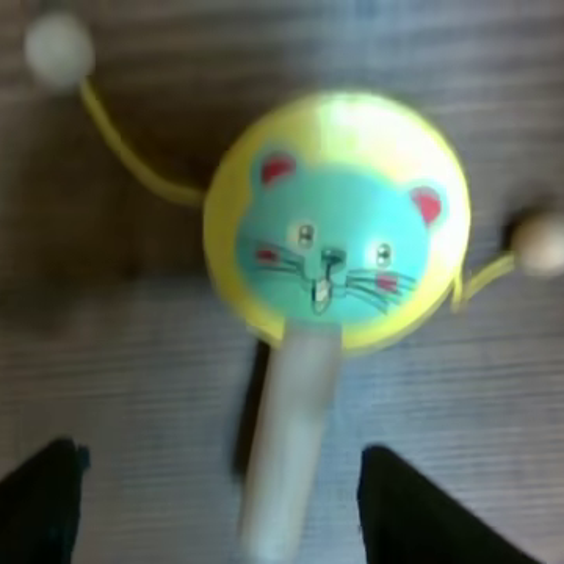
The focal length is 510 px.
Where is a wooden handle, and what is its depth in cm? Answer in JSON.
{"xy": [303, 373], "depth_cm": 10.5}
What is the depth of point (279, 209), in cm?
9.6
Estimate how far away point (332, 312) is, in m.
0.101
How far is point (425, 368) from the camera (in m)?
0.118
